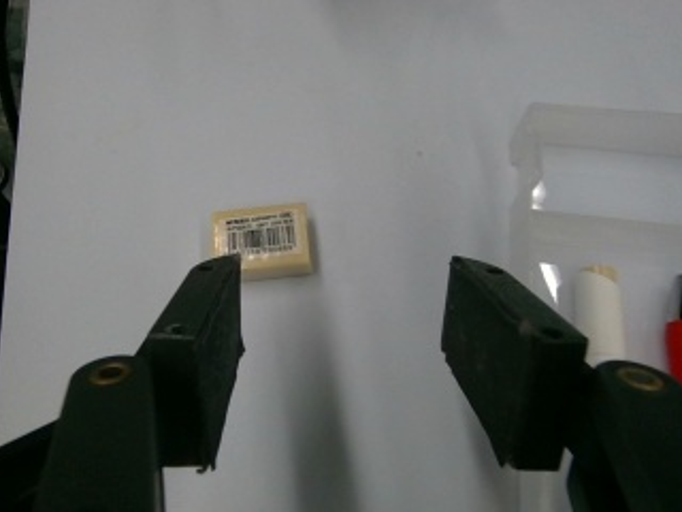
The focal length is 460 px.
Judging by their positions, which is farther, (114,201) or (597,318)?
(114,201)

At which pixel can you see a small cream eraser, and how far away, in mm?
(263,242), 152 mm

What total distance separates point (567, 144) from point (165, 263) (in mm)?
155

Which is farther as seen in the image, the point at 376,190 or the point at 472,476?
the point at 376,190

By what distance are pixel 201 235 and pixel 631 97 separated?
17.5cm

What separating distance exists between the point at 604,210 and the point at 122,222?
17.6 cm

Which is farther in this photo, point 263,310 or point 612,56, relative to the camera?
point 612,56

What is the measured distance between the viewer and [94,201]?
0.171 metres

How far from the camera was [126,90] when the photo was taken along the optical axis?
0.626 ft

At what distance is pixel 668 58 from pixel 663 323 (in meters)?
0.113

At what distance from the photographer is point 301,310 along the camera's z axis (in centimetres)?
15.7

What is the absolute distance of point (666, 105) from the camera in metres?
0.190

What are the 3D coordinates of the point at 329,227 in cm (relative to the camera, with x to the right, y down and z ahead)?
(-0.5, -1.0, 16.9)

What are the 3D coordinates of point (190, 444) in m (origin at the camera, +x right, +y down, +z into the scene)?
(-0.024, 0.030, 0.073)

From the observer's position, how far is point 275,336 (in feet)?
0.505

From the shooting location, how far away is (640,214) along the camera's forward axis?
0.173 meters

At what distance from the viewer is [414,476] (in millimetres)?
139

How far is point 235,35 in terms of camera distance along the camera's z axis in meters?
0.203
